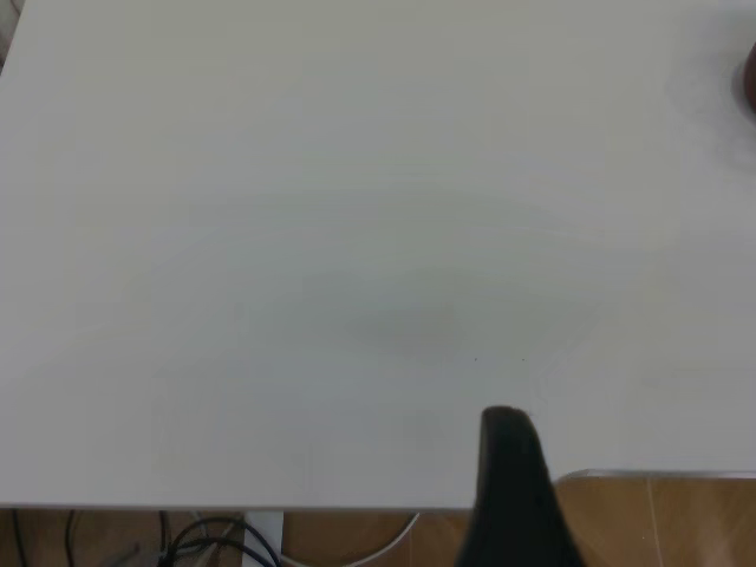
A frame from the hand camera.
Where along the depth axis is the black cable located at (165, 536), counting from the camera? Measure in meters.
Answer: 1.187
